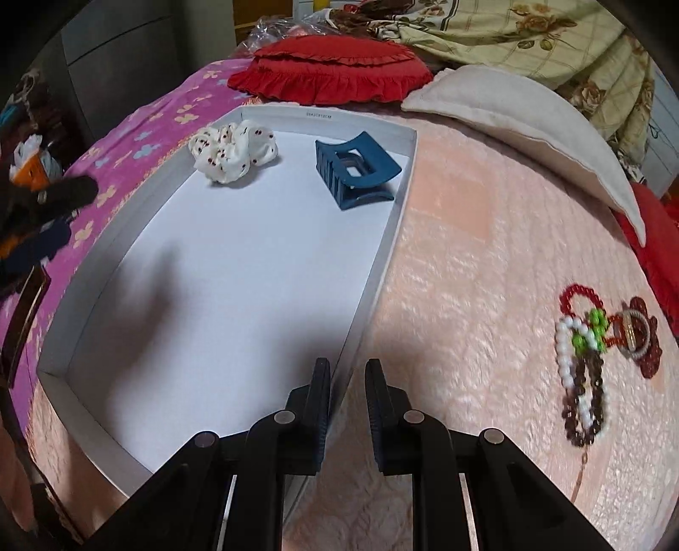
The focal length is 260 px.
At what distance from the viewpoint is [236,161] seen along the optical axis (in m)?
0.169

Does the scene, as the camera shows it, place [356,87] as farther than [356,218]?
Yes

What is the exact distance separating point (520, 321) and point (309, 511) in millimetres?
184

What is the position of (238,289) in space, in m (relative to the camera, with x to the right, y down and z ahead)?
(-0.064, -0.007, 0.153)

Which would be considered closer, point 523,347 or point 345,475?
point 345,475

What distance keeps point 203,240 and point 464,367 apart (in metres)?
0.197

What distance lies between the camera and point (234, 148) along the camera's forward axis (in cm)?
16.7

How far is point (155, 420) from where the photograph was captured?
11.6 cm

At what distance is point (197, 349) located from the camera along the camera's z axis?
0.136 m

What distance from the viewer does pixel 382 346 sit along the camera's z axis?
146 millimetres

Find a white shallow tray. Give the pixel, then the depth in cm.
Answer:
[238,276], 15.7 cm

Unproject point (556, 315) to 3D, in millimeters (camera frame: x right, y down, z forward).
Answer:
(176, 13, 162)

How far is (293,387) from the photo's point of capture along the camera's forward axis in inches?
5.22

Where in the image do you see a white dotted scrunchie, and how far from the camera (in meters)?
(234, 151), 0.167 meters

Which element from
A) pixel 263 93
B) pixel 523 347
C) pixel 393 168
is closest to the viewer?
pixel 523 347

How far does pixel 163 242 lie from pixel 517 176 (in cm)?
38.1

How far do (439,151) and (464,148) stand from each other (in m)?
0.048

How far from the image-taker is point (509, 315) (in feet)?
0.523

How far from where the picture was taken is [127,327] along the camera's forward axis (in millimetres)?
138
